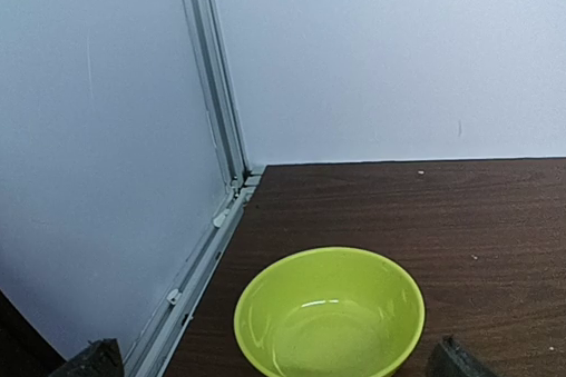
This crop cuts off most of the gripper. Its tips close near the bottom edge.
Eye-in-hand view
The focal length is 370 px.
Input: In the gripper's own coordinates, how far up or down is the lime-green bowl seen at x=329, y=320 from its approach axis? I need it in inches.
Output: 4 inches down.
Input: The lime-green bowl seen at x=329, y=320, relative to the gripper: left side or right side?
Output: Right.
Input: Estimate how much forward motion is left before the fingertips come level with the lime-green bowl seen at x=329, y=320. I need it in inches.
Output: 5 inches.
